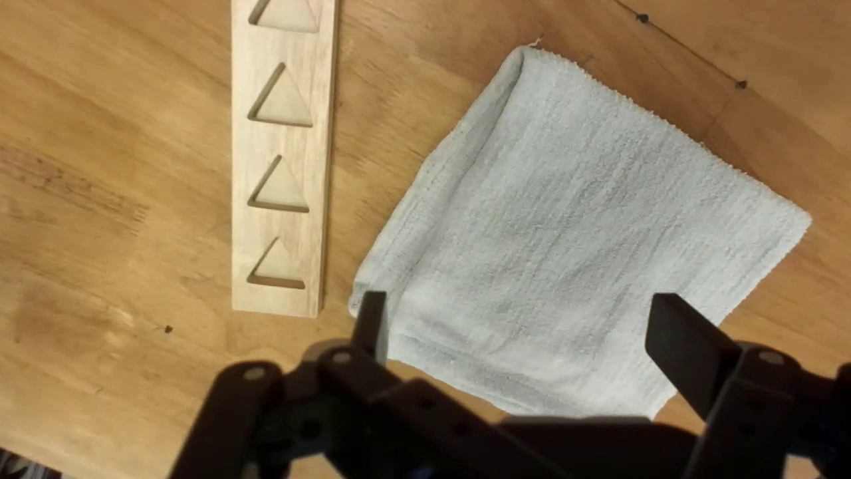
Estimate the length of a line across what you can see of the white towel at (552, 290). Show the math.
Physical size ≈ 20.6 cm
Edges: (484, 398), (663, 120)
Size in pixels = sqrt((663 - 484)^2 + (398 - 120)^2) = 331 px
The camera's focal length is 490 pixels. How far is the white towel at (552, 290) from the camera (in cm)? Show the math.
Depth = focal length * physical size / size in pixels = 490 * 20.6 / 331 = 30.5 cm
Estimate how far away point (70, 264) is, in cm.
30.8
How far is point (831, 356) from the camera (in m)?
0.329
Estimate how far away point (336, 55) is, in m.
0.268
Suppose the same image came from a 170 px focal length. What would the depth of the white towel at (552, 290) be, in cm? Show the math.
Depth = focal length * physical size / size in pixels = 170 * 20.6 / 331 = 10.6 cm
